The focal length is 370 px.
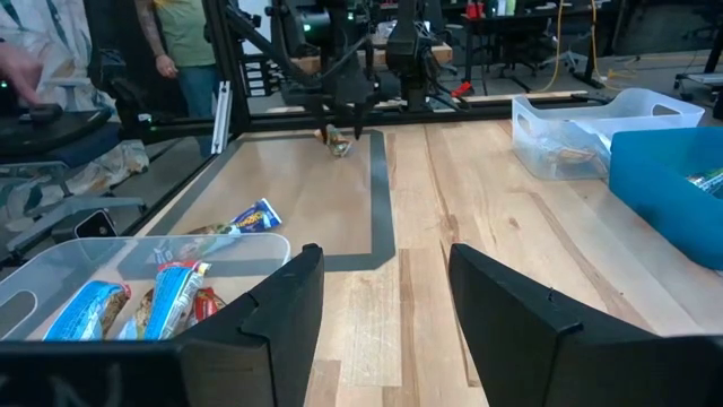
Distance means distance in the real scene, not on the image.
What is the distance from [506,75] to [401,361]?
221.04 inches

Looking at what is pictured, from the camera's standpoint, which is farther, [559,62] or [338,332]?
[559,62]

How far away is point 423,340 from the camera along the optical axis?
0.910 feet

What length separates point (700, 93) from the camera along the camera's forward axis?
349.7 cm

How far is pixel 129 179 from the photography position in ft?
9.088

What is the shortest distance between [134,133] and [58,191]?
1724 mm

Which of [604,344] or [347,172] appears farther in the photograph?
[347,172]

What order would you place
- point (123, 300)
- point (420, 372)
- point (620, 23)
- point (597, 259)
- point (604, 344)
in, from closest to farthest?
point (604, 344), point (420, 372), point (123, 300), point (597, 259), point (620, 23)

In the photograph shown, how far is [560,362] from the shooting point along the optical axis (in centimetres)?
5.8

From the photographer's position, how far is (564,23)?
462.2 centimetres

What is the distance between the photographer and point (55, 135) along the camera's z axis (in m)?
1.730

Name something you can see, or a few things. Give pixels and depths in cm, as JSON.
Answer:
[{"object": "bar", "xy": [337, 138], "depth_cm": 62.0}]

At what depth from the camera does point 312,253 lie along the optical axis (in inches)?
3.79

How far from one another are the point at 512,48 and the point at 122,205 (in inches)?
186.14

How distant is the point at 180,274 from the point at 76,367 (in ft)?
0.859

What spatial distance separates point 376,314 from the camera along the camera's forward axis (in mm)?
305

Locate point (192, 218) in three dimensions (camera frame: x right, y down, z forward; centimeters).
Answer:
(-21.4, 2.1, 46.9)

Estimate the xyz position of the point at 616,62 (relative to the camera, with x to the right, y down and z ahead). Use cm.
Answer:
(349.5, -190.0, 494.5)
